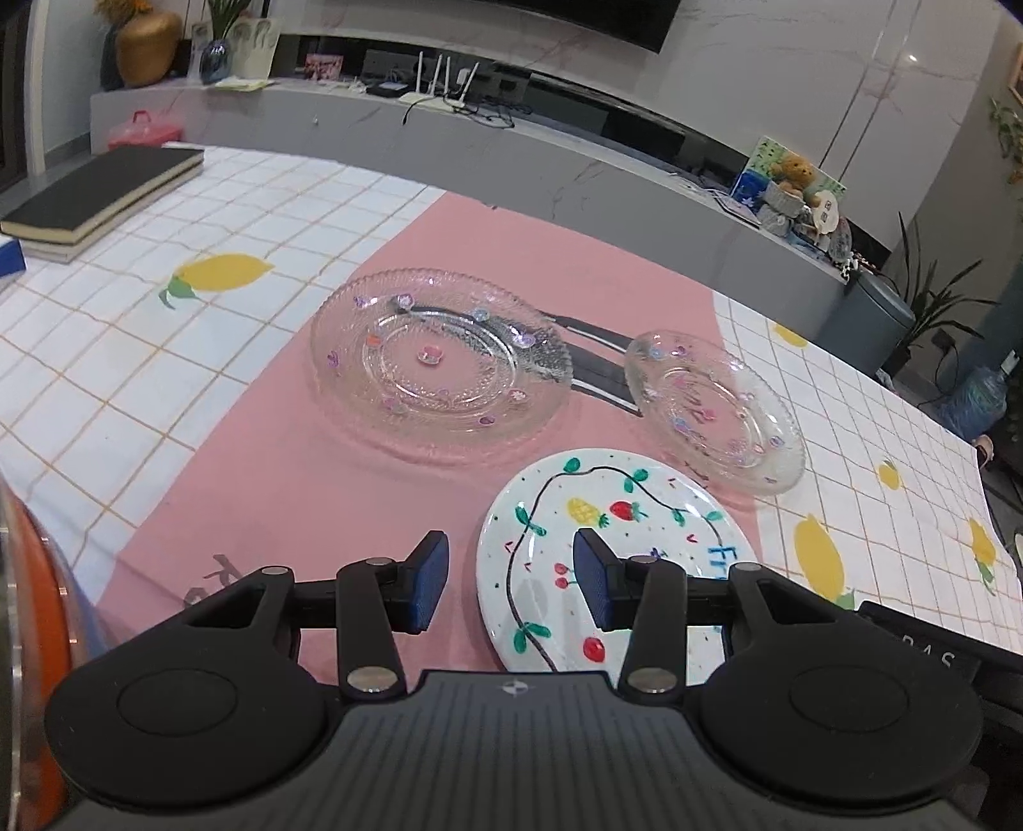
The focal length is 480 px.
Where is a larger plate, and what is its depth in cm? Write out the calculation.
Position in the image: (438, 365)
Opposite edges: (313, 364), (571, 364)
Apparent span = 571 − 313 = 258 px
Physical span ≈ 15.0 cm
Distance from the camera = focal length × physical span ÷ apparent span = 480 × 15.0 ÷ 258 = 27.9 cm
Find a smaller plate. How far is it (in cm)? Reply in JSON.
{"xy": [704, 405], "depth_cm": 31.2}
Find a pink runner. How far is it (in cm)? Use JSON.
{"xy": [279, 486], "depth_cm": 18.6}
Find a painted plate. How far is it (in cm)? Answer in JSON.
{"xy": [644, 509], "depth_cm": 22.8}
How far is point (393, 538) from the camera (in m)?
0.19
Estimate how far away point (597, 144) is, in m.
1.34
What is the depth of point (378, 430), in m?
0.22
